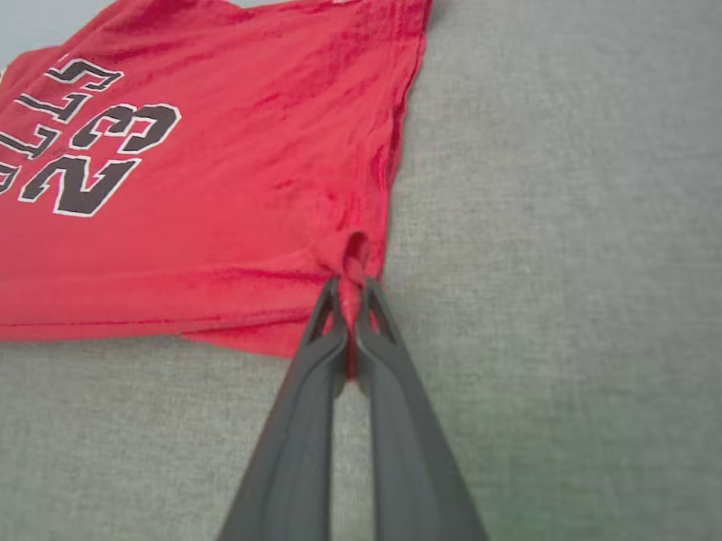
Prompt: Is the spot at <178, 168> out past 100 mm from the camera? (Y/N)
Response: Y

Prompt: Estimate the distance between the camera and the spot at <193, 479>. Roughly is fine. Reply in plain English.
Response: It's about 116 mm away.

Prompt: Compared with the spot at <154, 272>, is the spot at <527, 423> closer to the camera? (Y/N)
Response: Y

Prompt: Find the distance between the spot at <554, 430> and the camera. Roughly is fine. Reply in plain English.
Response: I'd estimate 109 mm.

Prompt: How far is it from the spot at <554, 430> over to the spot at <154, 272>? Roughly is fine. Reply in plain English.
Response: Roughly 157 mm in a straight line.

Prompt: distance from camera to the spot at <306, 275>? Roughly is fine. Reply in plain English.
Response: It's about 134 mm away.

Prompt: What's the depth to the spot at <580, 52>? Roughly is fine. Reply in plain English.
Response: About 190 mm.

